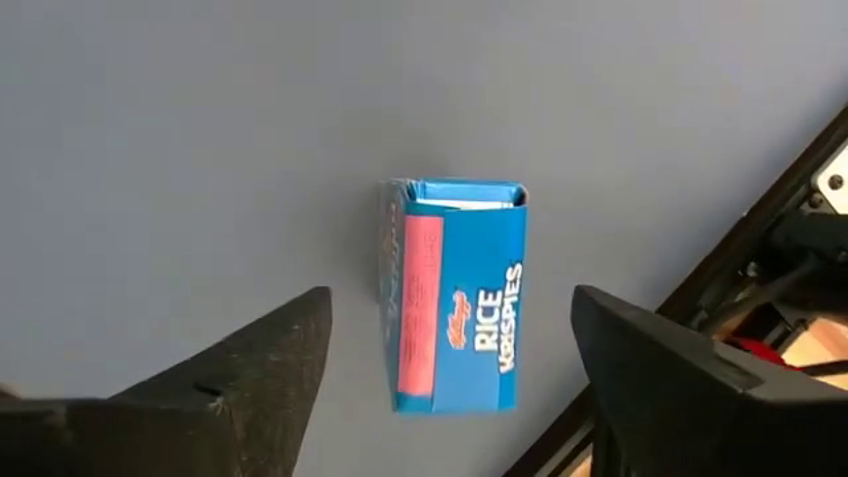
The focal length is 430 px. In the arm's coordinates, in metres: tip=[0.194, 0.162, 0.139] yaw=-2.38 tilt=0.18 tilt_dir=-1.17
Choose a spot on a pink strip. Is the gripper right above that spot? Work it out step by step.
Pink strip: pixel (425, 227)
Spot straight below the gripper: (450, 282)
Offset right in the picture ≈ -0.007 m
Offset up in the picture ≈ 0.017 m
Picture right, in the arm's axes = (cos(yaw), sin(yaw)) = (cos(-2.38), sin(-2.38)) = (-0.724, -0.690)
Picture up, in the arm's axes = (-sin(yaw), cos(yaw)) = (0.690, -0.724)
Move = offset right × picture right + offset up × picture up = -0.007 × (-0.724, -0.690) + 0.017 × (0.690, -0.724) = (0.017, -0.007) m
New position = tip + move = (0.194, 0.162) + (0.017, -0.007) = (0.211, 0.155) m
Length of the move = √(0.017² + (-0.007)²) = 0.018 m
Lined up (within 0.02 m)? 0.018 < 0.02, so yes
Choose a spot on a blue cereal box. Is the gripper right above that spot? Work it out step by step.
Blue cereal box: pixel (452, 219)
Spot straight below the gripper: (450, 282)
Offset right in the picture ≈ 0.000 m
Offset up in the picture ≈ 0.019 m
Picture right, in the arm's axes = (cos(yaw), sin(yaw)) = (cos(-2.38), sin(-2.38)) = (-0.724, -0.690)
Picture up, in the arm's axes = (-sin(yaw), cos(yaw)) = (0.690, -0.724)
Move = offset right × picture right + offset up × picture up = 0.000 × (-0.724, -0.690) + 0.019 × (0.690, -0.724) = (0.013, -0.014) m
New position = tip + move = (0.194, 0.162) + (0.013, -0.014) = (0.207, 0.148) m
Length of the move = √(0.013² + (-0.014)²) = 0.019 m
Lined up (within 0.02 m)? 0.019 < 0.02, so yes
